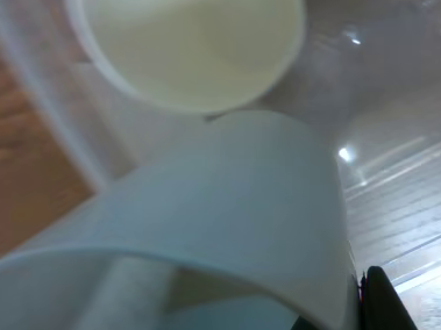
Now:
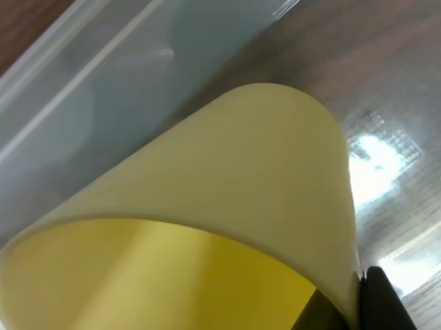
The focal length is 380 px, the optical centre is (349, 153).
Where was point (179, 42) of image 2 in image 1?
out of view
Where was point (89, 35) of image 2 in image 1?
out of view
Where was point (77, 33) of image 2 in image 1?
out of view
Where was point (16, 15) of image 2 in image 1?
out of view
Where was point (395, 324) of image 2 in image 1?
on the gripper
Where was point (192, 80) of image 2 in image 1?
out of view
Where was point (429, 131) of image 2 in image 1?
out of view
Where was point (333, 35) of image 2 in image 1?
out of view
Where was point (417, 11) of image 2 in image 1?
out of view
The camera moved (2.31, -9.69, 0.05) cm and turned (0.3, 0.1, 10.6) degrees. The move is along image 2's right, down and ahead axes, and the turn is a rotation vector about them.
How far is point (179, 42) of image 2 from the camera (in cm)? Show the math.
Same point in image 1: out of view, so can't triangulate
Depth ≈ 18.6 cm
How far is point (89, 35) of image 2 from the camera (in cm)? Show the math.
Same point in image 1: out of view, so can't triangulate
Depth ≈ 18.4 cm
